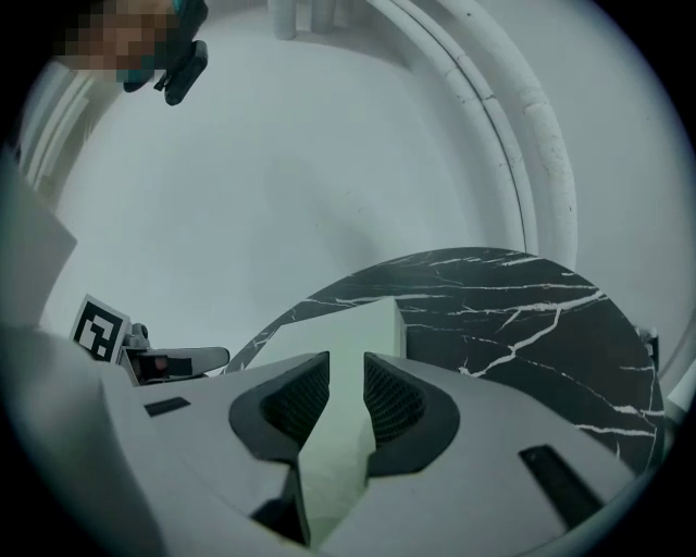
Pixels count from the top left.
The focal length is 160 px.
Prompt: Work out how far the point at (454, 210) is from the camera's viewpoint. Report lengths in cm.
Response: 64.6 centimetres

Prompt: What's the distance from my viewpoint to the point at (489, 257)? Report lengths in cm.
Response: 27.9 centimetres

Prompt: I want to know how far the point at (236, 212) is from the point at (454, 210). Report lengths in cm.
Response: 90.8 centimetres

